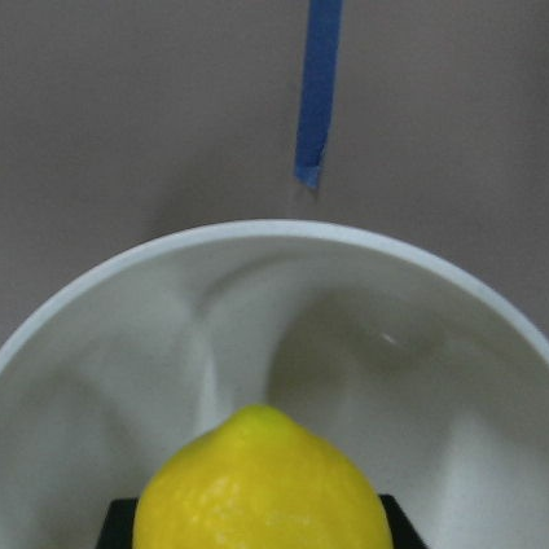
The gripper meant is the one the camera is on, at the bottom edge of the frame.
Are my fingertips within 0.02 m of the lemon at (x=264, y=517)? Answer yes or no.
No
